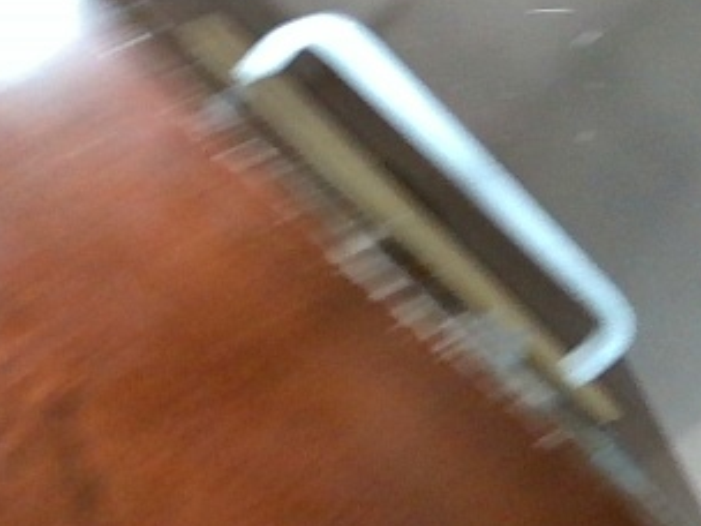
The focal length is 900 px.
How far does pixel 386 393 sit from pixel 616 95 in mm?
243

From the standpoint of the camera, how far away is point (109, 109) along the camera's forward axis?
23.3cm

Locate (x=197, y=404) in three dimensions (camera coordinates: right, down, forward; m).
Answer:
(-0.046, 0.043, 0.268)

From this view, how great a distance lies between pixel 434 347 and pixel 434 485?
4.9 cm

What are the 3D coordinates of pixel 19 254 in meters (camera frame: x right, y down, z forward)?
(-0.093, -0.002, 0.249)

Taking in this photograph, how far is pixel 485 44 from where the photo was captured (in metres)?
0.430

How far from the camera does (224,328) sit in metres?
0.257

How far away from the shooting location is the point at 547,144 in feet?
1.475

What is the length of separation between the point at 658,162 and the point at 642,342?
10.3 centimetres

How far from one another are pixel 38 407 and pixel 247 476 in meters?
0.067

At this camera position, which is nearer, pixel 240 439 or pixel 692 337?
pixel 240 439

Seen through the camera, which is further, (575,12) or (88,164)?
(575,12)

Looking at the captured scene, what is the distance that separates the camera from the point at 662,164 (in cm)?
45.4

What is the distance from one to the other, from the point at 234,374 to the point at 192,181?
6.0cm

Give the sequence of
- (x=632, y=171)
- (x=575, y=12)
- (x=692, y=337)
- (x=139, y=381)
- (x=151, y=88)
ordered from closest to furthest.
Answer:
1. (x=151, y=88)
2. (x=139, y=381)
3. (x=575, y=12)
4. (x=632, y=171)
5. (x=692, y=337)

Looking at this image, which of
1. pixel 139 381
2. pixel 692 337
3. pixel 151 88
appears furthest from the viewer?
pixel 692 337

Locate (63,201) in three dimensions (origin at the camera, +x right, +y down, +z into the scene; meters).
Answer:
(-0.079, -0.017, 0.242)

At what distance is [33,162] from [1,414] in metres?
0.082

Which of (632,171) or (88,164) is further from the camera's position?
(632,171)

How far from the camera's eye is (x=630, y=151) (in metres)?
0.451

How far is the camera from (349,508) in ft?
0.925

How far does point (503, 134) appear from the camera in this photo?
0.448 metres

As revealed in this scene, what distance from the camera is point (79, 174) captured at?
9.43 inches
